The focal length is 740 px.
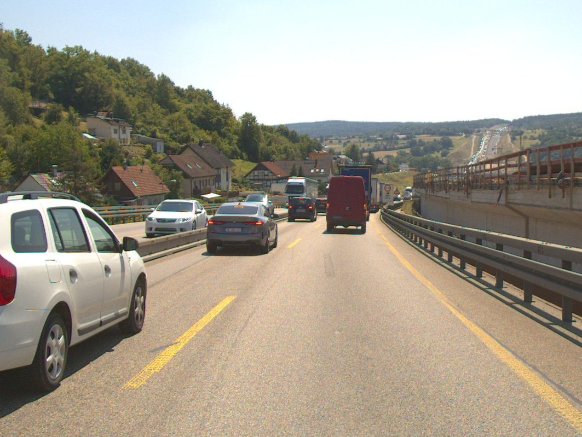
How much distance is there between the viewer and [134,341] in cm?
823

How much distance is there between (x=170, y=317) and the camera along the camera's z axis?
387 inches

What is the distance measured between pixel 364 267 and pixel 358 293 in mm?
4969

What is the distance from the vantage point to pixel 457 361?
7.31 m

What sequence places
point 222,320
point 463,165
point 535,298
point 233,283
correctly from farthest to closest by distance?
point 463,165 > point 233,283 > point 535,298 > point 222,320

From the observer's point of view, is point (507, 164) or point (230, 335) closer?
point (230, 335)

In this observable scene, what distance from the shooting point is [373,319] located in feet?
32.1

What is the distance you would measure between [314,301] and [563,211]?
779 inches

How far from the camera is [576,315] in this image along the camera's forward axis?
36.8 feet

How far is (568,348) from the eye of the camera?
797cm

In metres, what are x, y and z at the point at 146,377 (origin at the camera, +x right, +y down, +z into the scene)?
(-1.25, 1.32, 6.58)

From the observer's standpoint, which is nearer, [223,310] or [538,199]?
[223,310]

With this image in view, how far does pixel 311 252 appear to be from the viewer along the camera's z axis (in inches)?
880

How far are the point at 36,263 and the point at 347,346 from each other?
3395mm

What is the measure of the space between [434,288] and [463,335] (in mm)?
4736

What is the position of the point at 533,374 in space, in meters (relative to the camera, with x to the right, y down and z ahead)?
(2.23, 1.36, 6.75)

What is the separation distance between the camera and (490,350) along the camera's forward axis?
778cm

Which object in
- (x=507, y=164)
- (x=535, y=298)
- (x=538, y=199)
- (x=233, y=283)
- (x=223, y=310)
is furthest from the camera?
(x=507, y=164)

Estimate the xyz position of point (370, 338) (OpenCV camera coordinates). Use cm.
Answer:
(90, 130, 845)

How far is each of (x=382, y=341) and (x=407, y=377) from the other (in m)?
1.72

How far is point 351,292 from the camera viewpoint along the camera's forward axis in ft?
42.1

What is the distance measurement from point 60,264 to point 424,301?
671 centimetres

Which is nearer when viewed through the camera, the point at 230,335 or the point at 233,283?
the point at 230,335
